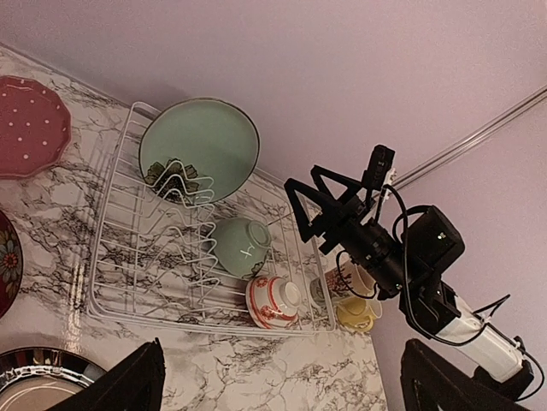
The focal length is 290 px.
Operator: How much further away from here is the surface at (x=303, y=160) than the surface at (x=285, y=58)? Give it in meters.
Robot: 0.262
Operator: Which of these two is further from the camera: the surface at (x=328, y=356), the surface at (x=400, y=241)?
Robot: surface at (x=328, y=356)
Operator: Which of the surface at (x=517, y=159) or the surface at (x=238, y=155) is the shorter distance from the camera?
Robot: surface at (x=238, y=155)
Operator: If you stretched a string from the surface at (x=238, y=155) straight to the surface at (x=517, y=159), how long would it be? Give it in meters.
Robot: 0.851
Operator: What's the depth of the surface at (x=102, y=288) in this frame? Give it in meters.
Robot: 0.320
